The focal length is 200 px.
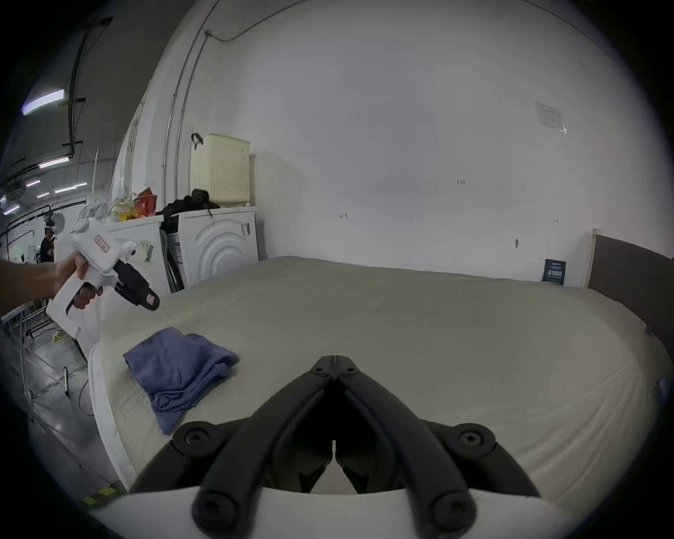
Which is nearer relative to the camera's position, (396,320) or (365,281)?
(396,320)

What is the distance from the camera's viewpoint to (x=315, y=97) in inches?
37.74

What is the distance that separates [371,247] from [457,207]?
514mm

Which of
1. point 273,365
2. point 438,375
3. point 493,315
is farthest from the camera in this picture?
point 493,315

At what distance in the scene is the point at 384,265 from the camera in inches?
42.76

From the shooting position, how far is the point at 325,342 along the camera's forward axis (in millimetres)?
408

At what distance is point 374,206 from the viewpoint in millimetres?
1027

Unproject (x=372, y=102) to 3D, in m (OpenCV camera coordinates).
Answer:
(0.199, -0.941, 0.854)

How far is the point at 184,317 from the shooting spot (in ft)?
1.567

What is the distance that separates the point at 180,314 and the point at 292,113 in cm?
133.3

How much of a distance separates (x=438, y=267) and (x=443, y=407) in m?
0.860

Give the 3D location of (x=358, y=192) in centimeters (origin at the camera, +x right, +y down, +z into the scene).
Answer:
(11.7, -42.9, 104.1)

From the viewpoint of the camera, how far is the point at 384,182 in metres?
0.968

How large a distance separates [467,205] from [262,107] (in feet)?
5.089

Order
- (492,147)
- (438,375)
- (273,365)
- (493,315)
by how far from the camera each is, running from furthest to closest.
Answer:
1. (492,147)
2. (493,315)
3. (273,365)
4. (438,375)

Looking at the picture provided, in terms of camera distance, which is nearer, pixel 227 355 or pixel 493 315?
pixel 227 355

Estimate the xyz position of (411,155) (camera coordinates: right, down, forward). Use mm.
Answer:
(384, -591, 872)

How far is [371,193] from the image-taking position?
1.013 meters

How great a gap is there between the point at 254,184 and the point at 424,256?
1.261 metres

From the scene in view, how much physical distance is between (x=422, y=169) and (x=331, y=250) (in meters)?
0.691

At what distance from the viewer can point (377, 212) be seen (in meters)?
1.029

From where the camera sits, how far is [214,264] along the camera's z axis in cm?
96.5

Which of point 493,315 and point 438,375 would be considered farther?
point 493,315
